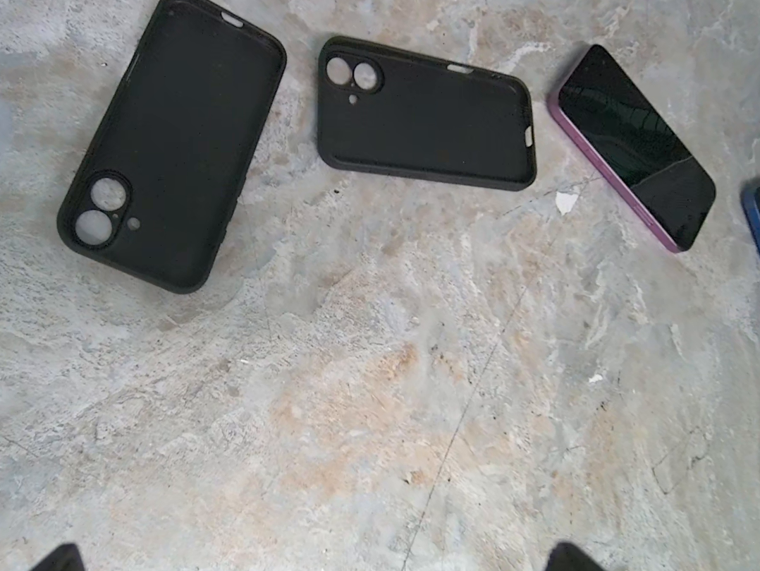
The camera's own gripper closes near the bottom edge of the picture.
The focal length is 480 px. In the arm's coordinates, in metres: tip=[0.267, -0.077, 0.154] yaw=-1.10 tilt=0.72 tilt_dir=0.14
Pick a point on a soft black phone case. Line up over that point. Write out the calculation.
Soft black phone case: pixel (174, 142)
Spot straight below the gripper: (226, 470)
Offset right in the picture ≈ -0.032 m
Offset up in the picture ≈ 0.157 m
Picture right, in the arm's axes = (cos(yaw), sin(yaw)) = (cos(-1.10), sin(-1.10)) = (0.454, -0.891)
Picture up, in the arm's axes = (-sin(yaw), cos(yaw)) = (0.891, 0.454)
Move = offset right · picture right + offset up · picture up = -0.032 · (0.454, -0.891) + 0.157 · (0.891, 0.454) = (0.125, 0.100) m
New position = tip + move = (0.267, -0.077) + (0.125, 0.100) = (0.392, 0.023) m
Length of the move = √(0.125² + 0.100²) = 0.160 m
Lined up before the move (within 0.02 m)? 0.160 ≥ 0.02, so no
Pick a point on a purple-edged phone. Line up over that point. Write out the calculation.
Purple-edged phone: pixel (601, 110)
Spot straight below the gripper: (226, 470)
Offset right in the picture ≈ 0.257 m
Offset up in the picture ≈ 0.218 m
Picture right, in the arm's axes = (cos(yaw), sin(yaw)) = (cos(-1.10), sin(-1.10)) = (0.454, -0.891)
Picture up, in the arm's axes = (-sin(yaw), cos(yaw)) = (0.891, 0.454)
Move = offset right · picture right + offset up · picture up = 0.257 · (0.454, -0.891) + 0.218 · (0.891, 0.454) = (0.311, -0.130) m
New position = tip + move = (0.267, -0.077) + (0.311, -0.130) = (0.578, -0.207) m
Length of the move = √(0.311² + (-0.130)²) = 0.337 m
Lined up before the move (within 0.02 m)? 0.337 ≥ 0.02, so no
